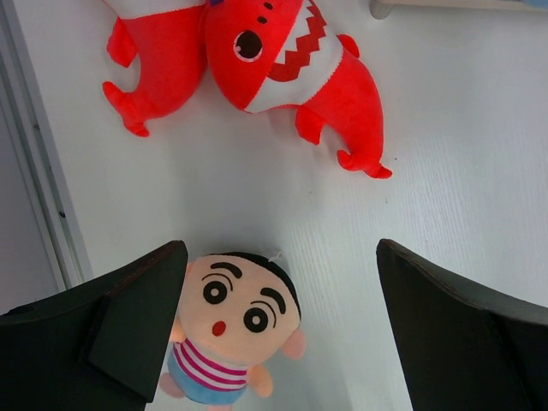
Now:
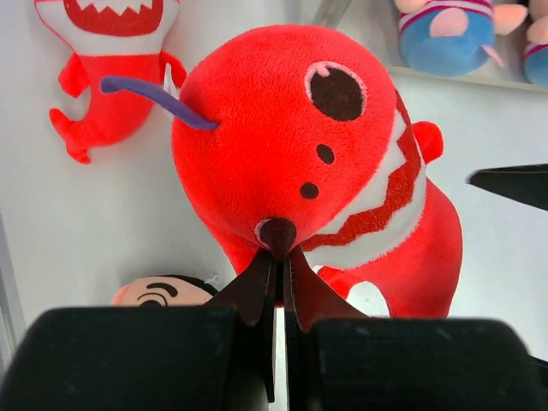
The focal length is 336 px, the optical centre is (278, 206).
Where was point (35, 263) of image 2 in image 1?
[106, 238]
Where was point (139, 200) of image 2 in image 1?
[198, 173]
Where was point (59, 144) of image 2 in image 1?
[116, 118]
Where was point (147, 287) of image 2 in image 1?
[212, 265]
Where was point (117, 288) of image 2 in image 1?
hidden
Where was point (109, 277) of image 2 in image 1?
hidden
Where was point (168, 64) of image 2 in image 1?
hidden
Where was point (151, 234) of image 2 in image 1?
[212, 207]
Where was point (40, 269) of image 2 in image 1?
[111, 244]
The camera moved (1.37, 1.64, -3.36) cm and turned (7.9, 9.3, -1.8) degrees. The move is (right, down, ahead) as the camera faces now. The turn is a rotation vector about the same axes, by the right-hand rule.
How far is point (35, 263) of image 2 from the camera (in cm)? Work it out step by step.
Same point in image 1: (106, 238)
Lens distortion: small
With the camera's turn undone = (106, 238) rotated by (-7.9, -9.3, 1.8) degrees = (23, 285)
Parallax in y = 285 − 263 = 22 px
Pixels from centre = 285 − 206 = 79 px
Depth = (focal length × move down − pixels from centre × move ahead) ÷ parallax = (336 × 1.64 − 79 × (-3.36)) ÷ 22 = (551.04 − (-265.44)) ÷ 22 = 816.48 ÷ 22 = 37.1 cm
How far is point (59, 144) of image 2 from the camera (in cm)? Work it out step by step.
Same point in image 1: (116, 118)
Lens distortion: small
With the camera's turn undone = (116, 118) rotated by (-7.9, -9.3, 1.8) degrees = (51, 154)
Parallax in y = 154 − 144 = 10 px
Pixels from centre = 154 − 206 = -52 px
Depth = (focal length × move down − pixels from centre × move ahead) ÷ parallax = (336 × 1.64 − (-52) × (-3.36)) ÷ 10 = (551.04 − 174.72) ÷ 10 = 376.32 ÷ 10 = 37.6 cm
